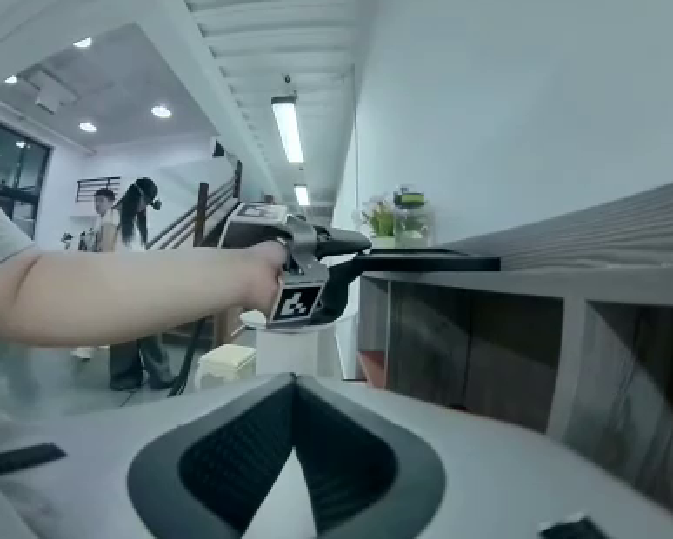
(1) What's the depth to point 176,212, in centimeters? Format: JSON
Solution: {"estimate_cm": 331.5}
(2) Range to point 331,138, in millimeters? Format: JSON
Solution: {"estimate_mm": 2764}
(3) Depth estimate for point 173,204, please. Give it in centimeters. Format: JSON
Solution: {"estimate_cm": 328.6}
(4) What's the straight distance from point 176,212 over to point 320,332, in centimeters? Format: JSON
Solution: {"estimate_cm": 323.3}
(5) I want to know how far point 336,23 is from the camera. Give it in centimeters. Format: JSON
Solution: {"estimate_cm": 126.9}
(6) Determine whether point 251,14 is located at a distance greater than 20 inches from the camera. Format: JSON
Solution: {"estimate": true}
